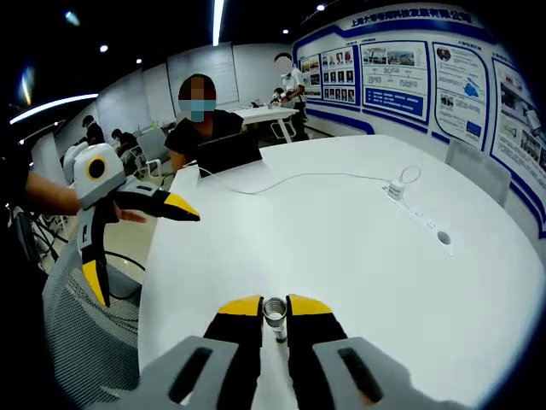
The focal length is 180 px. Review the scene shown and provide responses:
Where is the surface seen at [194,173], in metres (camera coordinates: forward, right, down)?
(0.614, -0.304, -0.142)

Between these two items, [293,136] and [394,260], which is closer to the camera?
[394,260]

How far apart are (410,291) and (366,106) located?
284.0 cm

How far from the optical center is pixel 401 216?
32.7cm

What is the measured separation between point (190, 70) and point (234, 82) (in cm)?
117.2

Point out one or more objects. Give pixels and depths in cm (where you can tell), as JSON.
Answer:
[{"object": "spring", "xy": [275, 312]}, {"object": "person", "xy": [209, 128], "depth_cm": 71.3}]

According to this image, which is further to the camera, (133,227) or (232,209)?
(133,227)

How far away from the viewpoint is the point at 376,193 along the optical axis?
40.2 cm

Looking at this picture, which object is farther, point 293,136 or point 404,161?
point 293,136

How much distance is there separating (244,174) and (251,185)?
0.269 ft

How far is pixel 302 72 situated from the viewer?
3294 millimetres

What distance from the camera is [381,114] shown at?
6.358 feet

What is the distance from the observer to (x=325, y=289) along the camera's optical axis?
229 millimetres

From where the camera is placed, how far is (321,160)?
1.915 ft

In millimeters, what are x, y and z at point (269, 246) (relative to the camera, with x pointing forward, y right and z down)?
(307, -13, 60)

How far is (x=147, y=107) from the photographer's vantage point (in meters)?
3.00

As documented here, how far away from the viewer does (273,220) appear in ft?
1.18

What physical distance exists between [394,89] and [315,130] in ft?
8.33
